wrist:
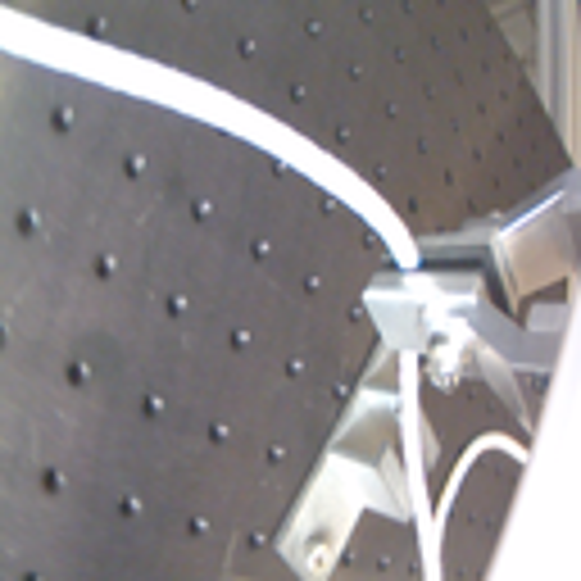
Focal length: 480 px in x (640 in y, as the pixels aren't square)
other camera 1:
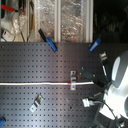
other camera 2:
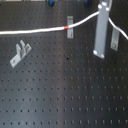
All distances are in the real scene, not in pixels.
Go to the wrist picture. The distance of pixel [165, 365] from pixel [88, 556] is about 51 millimeters.
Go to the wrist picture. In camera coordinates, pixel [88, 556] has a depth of 128 millimeters.
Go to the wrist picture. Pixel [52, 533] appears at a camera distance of 121 millimeters.
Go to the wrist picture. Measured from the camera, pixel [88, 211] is 131 millimeters away.
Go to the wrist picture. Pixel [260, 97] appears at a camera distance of 169 millimeters.
